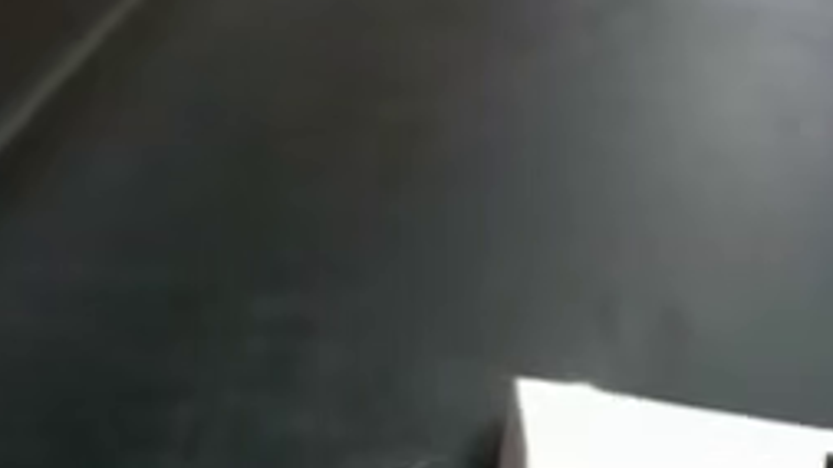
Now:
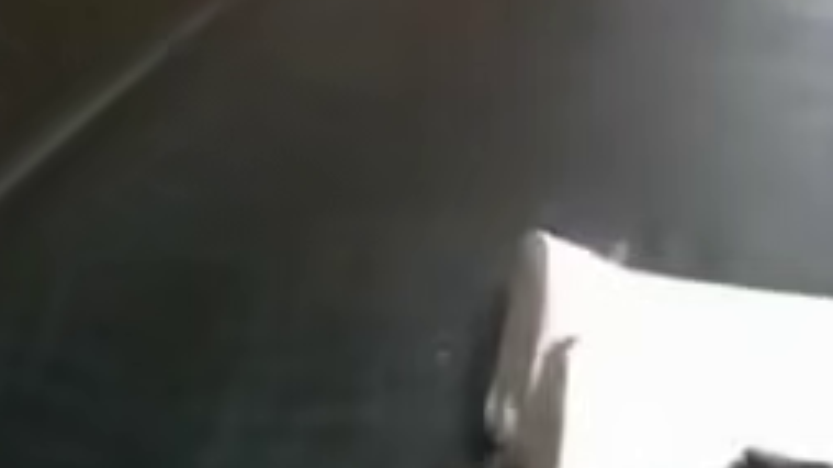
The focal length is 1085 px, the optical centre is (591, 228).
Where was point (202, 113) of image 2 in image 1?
[102, 155]
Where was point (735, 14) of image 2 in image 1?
[687, 0]
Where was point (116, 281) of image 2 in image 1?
[3, 394]
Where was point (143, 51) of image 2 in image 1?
[34, 73]
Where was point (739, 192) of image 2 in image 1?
[695, 232]
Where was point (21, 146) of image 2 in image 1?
out of view
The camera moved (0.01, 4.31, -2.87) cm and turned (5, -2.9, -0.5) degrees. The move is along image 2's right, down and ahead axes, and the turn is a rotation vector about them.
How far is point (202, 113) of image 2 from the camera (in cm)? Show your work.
In image 1: (102, 155)
Lens distortion: small
With the camera's turn undone = (102, 155) rotated by (-5, 2.9, 0.5) degrees = (168, 246)
Disparity in y = 246 − 113 = 133 px
Pixels from centre = 246 − 228 = 18 px
Depth = (focal length × move down − pixels from centre × move ahead) / disparity = (1085 × 4.31 − 18 × (-2.87)) / 133 = (4676.35 − (-51.66)) / 133 = 4728.01 / 133 = 35.5 cm
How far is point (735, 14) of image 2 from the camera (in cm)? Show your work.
In image 1: (687, 0)
Lens distortion: small
With the camera's turn undone = (687, 0) rotated by (-5, 2.9, 0.5) degrees = (742, 97)
Disparity in y = 97 − 14 = 83 px
Pixels from centre = 97 − 228 = -131 px
Depth = (focal length × move down − pixels from centre × move ahead) / disparity = (1085 × 4.31 − (-131) × (-2.87)) / 83 = (4676.35 − 375.97) / 83 = 4300.38 / 83 = 51.8 cm
